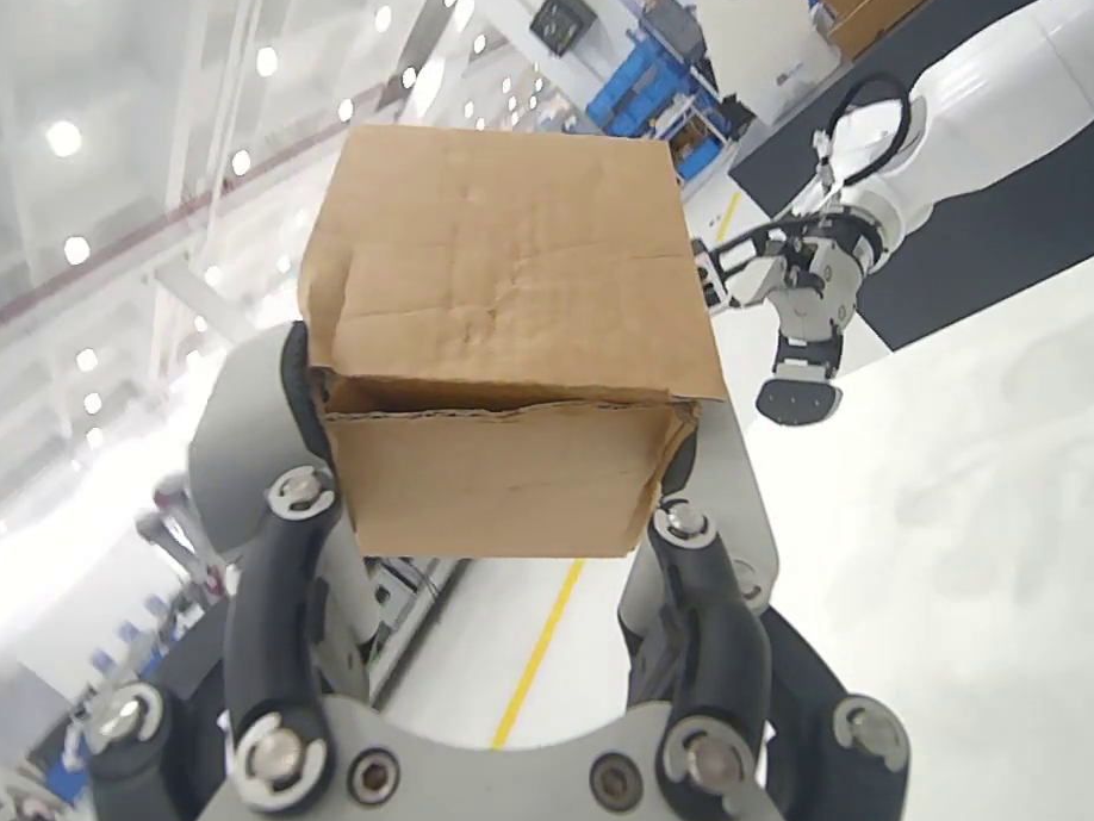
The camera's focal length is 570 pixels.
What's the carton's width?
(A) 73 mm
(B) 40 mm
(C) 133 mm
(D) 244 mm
A
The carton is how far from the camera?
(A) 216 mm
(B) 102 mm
B
